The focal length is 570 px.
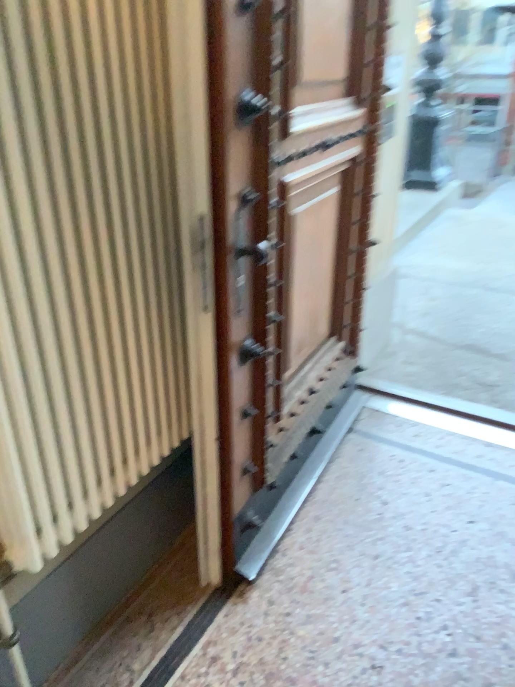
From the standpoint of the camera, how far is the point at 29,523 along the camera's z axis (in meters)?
1.22

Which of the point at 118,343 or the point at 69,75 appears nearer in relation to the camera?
the point at 69,75

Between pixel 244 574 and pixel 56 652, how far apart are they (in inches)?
21.9

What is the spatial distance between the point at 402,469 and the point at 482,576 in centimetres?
55

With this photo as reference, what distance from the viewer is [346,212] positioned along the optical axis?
7.79ft

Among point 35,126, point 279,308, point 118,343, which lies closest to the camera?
point 35,126

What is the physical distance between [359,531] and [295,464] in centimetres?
33

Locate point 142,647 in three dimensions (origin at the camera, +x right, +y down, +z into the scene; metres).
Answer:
(-0.31, 0.85, 1.55)

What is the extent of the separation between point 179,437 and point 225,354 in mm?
451

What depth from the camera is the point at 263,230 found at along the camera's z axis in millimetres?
1460

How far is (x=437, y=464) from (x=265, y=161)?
5.03 feet

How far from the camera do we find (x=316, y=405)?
2312 millimetres

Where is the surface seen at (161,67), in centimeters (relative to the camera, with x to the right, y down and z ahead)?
(-19, -52, 111)

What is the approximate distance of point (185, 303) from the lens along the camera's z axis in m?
1.34

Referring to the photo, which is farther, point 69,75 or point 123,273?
point 123,273

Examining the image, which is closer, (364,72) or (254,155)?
(254,155)

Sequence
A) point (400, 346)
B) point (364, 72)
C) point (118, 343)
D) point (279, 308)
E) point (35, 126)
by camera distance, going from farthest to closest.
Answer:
1. point (400, 346)
2. point (364, 72)
3. point (279, 308)
4. point (118, 343)
5. point (35, 126)

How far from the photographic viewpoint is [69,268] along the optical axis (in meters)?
1.15

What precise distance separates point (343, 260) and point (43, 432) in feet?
5.21

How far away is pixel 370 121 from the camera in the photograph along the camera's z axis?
2594 mm

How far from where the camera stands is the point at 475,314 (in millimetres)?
3734

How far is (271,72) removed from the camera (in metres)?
1.20

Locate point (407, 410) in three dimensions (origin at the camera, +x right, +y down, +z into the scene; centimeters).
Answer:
(71, 35, 267)
